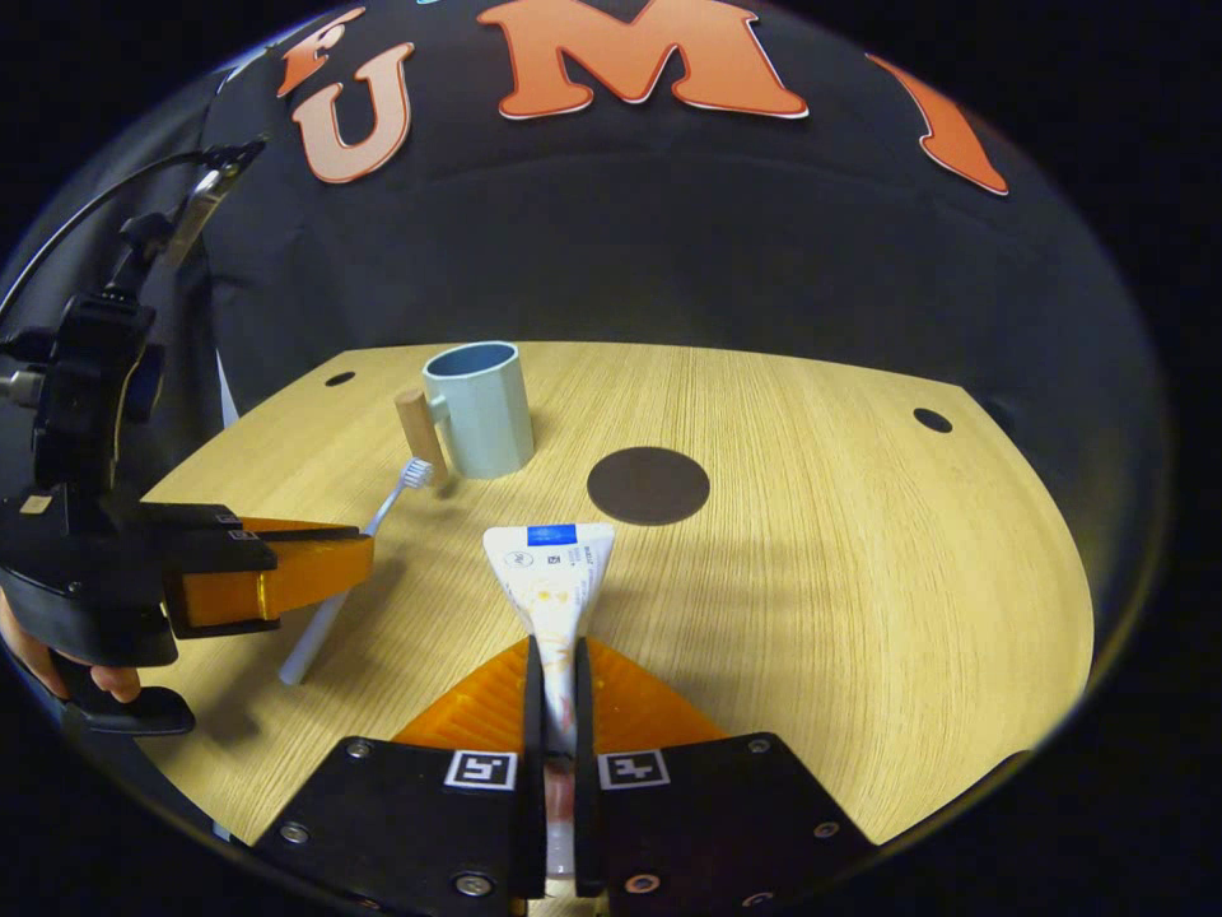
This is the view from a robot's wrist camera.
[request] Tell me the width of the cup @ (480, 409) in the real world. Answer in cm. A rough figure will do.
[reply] Around 10 cm across.
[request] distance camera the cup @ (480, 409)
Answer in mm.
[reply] 315 mm from the camera.
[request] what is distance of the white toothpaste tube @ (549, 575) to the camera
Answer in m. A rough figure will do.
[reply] It's 0.15 m away.
